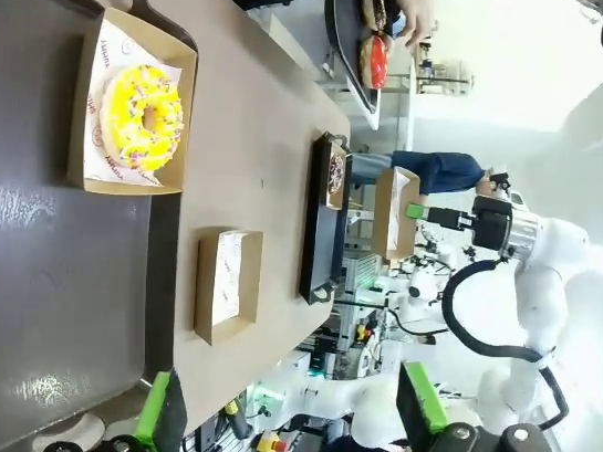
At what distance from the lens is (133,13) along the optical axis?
0.30 metres

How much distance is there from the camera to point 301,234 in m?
0.83

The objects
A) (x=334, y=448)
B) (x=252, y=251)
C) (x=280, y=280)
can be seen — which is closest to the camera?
(x=252, y=251)

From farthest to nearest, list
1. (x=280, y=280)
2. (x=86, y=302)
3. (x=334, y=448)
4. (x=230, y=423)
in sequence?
1. (x=334, y=448)
2. (x=230, y=423)
3. (x=280, y=280)
4. (x=86, y=302)

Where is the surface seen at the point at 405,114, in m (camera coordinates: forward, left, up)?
(4.297, -1.167, 1.266)

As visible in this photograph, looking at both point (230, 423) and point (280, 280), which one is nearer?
point (280, 280)

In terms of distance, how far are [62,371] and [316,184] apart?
66.2 cm

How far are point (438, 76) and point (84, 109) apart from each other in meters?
4.77

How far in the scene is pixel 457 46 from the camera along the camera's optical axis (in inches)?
165.88

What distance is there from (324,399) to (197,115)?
0.85 metres

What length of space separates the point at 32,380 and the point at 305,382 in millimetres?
893

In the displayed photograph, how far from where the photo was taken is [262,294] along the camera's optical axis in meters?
0.68

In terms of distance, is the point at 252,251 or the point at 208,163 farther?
the point at 252,251

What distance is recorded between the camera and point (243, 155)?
1.857 feet

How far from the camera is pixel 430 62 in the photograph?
4352mm

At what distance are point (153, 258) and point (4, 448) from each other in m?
0.24

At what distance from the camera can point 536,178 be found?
159.11 inches

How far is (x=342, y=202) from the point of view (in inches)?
41.28

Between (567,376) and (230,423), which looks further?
(567,376)

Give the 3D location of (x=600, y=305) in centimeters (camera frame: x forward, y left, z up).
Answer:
(260.7, -247.0, -62.7)

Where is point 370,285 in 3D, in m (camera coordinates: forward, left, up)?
(2.942, -0.514, -0.445)

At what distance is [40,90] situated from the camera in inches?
9.50

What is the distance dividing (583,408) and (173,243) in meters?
3.47
